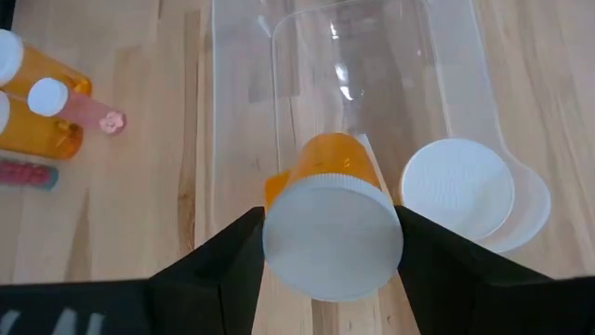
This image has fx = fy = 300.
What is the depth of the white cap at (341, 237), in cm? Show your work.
Real size: about 4.2 cm
Opposite edges: (263, 237), (403, 237)
Apparent size = 403 - 263 = 140 px
Depth = focal length * real size / apparent size = 300 * 4.2 / 140 = 9.0 cm
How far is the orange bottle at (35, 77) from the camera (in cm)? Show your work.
Real size: about 3.9 cm
Opposite edges: (23, 98), (48, 57)
Apparent size = sqrt((48 - 23)^2 + (98 - 57)^2) = 48 px
Depth = focal length * real size / apparent size = 300 * 3.9 / 48 = 24.4 cm
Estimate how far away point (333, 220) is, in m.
0.089
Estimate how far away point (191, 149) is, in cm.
24.1
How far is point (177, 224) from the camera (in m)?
0.231
